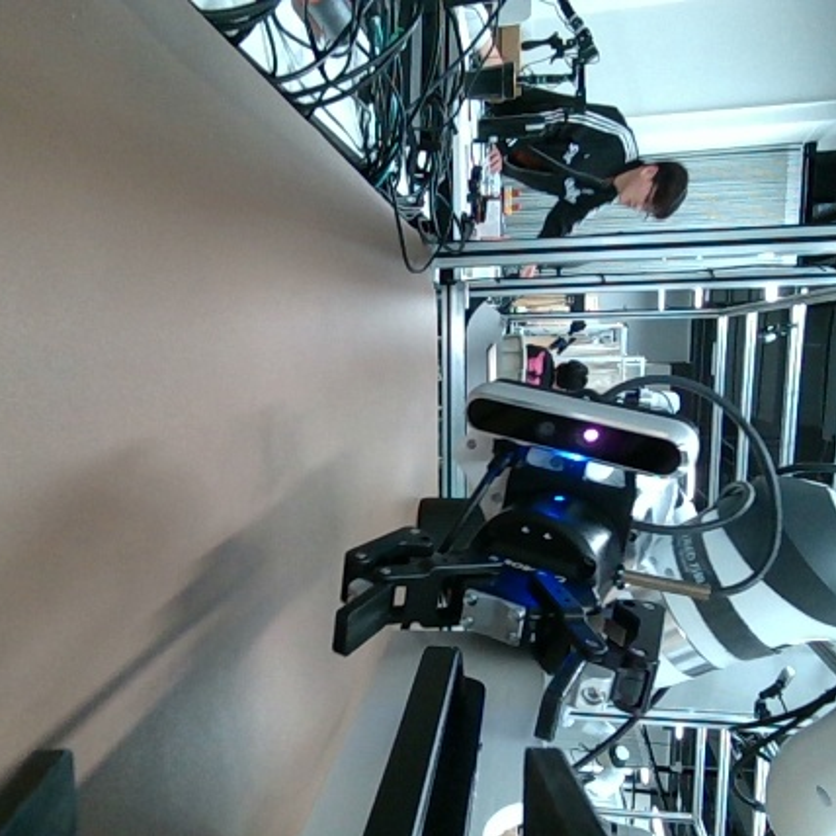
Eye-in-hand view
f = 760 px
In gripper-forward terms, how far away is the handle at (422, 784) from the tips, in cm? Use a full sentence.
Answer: Measured along the approach axis, the fingertips are short of the handle at (422, 784) by 2.8 cm.
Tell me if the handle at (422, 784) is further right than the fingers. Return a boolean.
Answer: True
